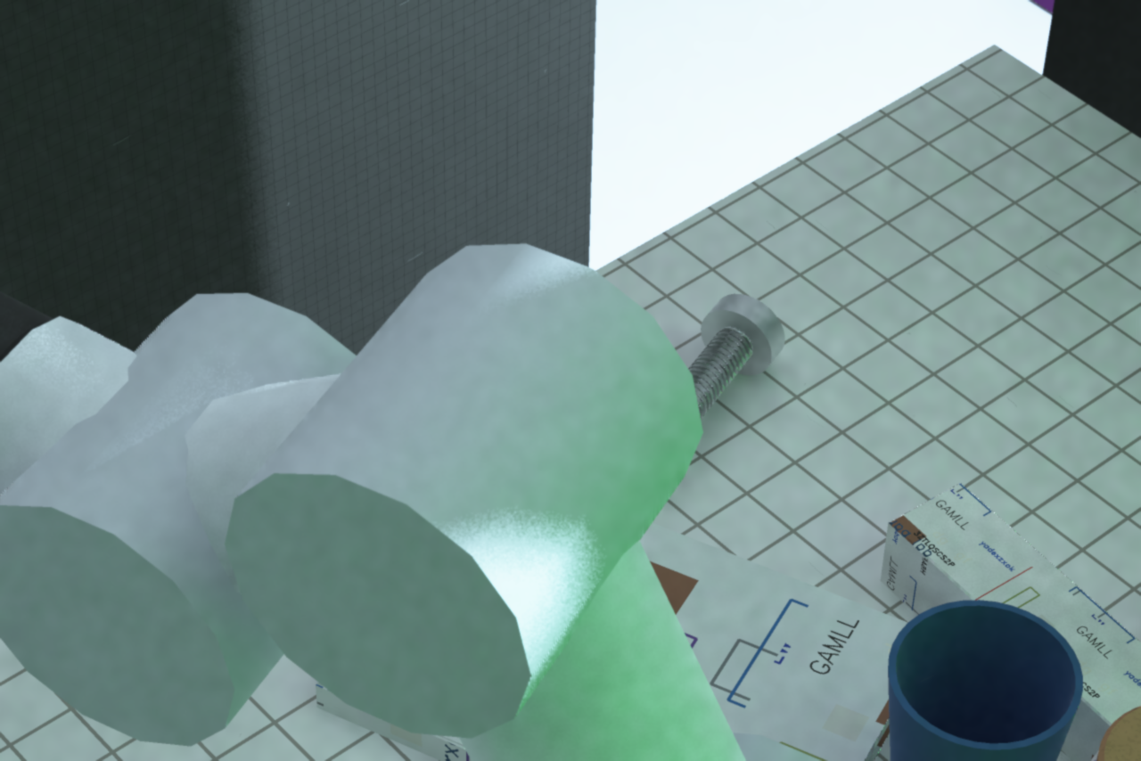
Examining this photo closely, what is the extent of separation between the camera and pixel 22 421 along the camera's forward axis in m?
0.920

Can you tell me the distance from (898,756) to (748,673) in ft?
0.362

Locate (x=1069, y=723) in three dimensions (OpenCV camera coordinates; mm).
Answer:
(189, 130, 1092)

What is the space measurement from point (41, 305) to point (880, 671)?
2.128ft

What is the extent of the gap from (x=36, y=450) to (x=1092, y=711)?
47.6cm

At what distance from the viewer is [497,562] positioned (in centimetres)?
79.9

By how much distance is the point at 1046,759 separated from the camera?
1.099 m

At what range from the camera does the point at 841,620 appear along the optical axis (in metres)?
1.238

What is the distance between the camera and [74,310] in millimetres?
1689

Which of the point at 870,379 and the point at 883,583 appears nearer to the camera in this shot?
the point at 883,583

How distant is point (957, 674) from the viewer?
115.2 cm

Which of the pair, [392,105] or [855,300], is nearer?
[855,300]

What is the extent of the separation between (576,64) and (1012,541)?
72.2cm

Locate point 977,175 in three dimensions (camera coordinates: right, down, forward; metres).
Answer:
(0.209, -0.105, 1.477)

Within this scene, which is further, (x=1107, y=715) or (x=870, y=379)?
(x=870, y=379)

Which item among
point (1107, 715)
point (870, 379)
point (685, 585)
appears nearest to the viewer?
point (1107, 715)

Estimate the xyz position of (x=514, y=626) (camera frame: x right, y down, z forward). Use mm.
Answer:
(-16, 69, 803)

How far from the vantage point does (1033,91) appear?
1528 mm

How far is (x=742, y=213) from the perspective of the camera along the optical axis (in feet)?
4.766

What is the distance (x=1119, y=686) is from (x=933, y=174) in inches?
14.80

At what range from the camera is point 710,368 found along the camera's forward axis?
1333 millimetres

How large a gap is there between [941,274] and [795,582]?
0.773 ft

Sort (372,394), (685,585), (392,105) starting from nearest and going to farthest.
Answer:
(372,394) → (685,585) → (392,105)
